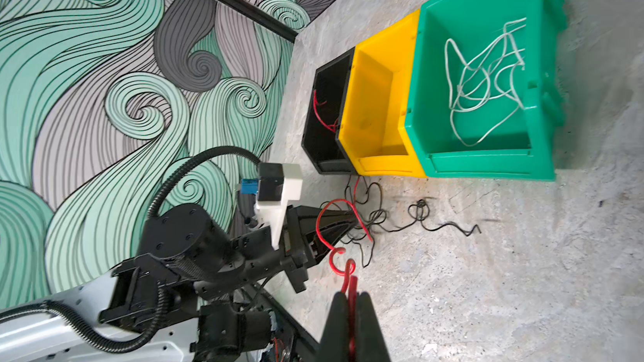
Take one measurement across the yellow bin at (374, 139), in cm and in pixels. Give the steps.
Physical size ≈ 18.2 cm
Opposite edges: (377, 33), (382, 174)
Size in the image = √((382 − 377)² + (174 − 33)²) = 141 px
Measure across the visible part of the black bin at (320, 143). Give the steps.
Physical size ≈ 18.4 cm
Opposite edges: (327, 63), (329, 174)
Size in the image = √((329 − 327)² + (174 − 63)²) = 111 px
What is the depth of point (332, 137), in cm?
50.5
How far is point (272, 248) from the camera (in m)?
0.31
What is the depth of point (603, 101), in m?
0.22
